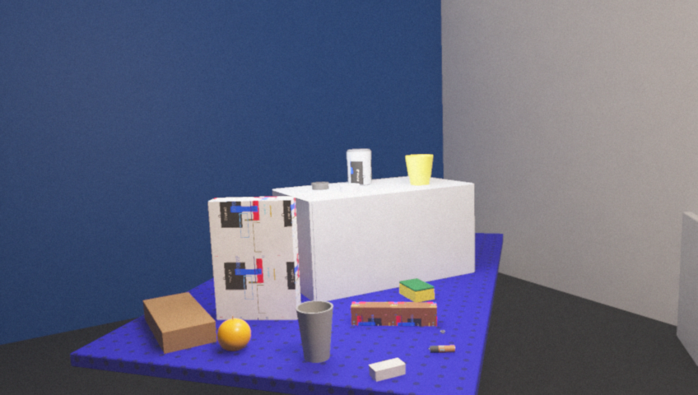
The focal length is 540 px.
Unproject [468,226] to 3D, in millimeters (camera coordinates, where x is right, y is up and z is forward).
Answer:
(359, -88, 1633)

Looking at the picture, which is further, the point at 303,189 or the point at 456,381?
the point at 303,189

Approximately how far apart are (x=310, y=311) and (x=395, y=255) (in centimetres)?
46.1

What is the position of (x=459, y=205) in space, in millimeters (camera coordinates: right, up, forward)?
(327, -23, 1609)

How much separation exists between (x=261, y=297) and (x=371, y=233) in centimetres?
35.2

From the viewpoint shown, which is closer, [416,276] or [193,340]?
[193,340]

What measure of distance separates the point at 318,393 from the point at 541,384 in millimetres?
1989

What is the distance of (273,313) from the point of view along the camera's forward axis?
1.324 metres

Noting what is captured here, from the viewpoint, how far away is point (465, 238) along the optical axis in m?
1.632

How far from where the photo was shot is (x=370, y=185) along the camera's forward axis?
66.21 inches

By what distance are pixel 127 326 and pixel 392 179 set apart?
0.920 metres

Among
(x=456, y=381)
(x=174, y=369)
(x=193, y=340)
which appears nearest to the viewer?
(x=456, y=381)

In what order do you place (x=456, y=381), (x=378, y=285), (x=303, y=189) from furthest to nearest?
1. (x=303, y=189)
2. (x=378, y=285)
3. (x=456, y=381)

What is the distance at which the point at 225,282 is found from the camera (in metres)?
1.324

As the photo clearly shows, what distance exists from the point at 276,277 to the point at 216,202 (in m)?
0.229

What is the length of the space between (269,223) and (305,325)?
12.29 inches

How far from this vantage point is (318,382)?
1.001 meters

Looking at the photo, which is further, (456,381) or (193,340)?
(193,340)

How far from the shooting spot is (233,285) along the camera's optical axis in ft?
4.341

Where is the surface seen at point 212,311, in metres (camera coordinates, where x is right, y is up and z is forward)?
(-0.351, -0.293, 1.402)

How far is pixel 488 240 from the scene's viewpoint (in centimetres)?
206.7

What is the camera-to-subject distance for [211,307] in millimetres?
1434

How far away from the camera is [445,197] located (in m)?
1.584
